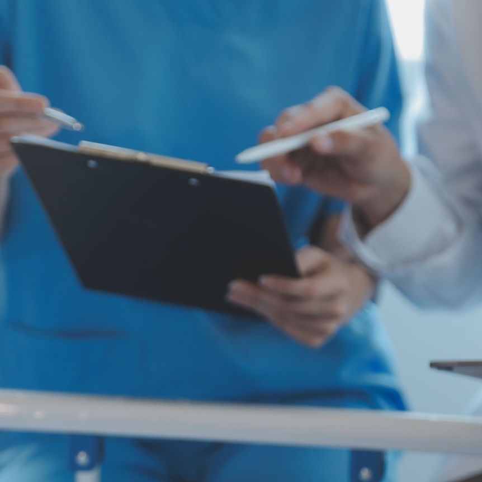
> Do you know how wide the white pen @ (309,134) is?
About 1.1cm.
> I want to know how far the black clipboard @ (156,222) is from the camera.
About 114.3cm.
> Where along the depth axis is the white pen @ (309,134), counting from the camera?
About 118.5cm.
